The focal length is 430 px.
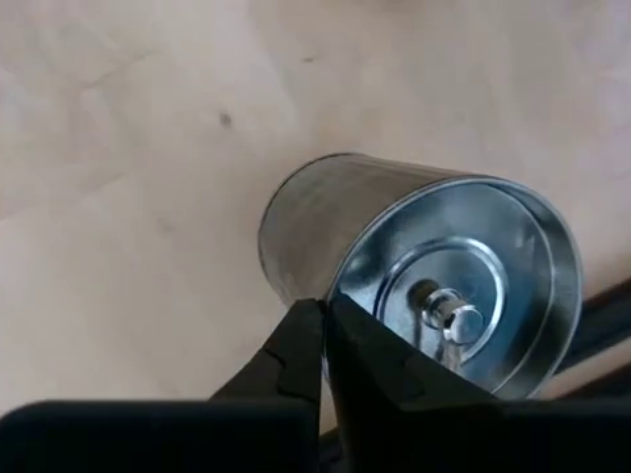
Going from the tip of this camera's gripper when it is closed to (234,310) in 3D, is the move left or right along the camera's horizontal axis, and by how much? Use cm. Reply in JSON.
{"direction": "left", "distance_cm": 4.8}

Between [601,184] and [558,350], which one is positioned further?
[601,184]

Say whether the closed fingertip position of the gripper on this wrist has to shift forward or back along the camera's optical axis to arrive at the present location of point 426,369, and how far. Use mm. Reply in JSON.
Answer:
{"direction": "back", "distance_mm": 42}

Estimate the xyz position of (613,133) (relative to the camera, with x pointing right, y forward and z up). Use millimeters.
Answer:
(166, 252, 58)

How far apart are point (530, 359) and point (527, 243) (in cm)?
3.8

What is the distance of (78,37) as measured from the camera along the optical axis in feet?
0.65

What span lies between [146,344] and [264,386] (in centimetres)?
20.4

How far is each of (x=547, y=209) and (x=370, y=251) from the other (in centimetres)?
4.9

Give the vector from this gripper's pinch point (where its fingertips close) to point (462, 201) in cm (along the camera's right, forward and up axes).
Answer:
(3.8, 0.9, 2.9)

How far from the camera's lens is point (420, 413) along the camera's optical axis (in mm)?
51

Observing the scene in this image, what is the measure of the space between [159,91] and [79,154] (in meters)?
0.05

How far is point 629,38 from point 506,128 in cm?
7.7

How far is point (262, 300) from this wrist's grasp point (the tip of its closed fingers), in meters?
0.14

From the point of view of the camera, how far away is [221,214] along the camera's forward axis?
0.750 feet

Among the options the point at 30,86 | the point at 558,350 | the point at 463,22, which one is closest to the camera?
the point at 558,350

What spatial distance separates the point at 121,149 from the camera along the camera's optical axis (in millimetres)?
213

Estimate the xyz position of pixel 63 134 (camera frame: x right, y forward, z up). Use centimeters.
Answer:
(-12.8, 20.7, 5.2)

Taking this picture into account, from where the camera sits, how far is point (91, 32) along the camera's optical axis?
0.20m

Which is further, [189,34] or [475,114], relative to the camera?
[475,114]

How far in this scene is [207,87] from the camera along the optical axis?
213 mm

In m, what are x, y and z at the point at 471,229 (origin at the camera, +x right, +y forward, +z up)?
(0.043, 0.123, 0.002)

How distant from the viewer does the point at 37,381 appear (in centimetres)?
23.4

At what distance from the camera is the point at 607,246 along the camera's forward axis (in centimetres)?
26.8

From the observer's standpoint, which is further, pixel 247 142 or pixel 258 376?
pixel 247 142

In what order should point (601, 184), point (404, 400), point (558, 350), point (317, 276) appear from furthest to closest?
point (601, 184) > point (558, 350) > point (317, 276) > point (404, 400)

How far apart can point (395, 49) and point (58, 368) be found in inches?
10.09

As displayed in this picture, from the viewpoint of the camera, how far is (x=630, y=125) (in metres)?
0.25
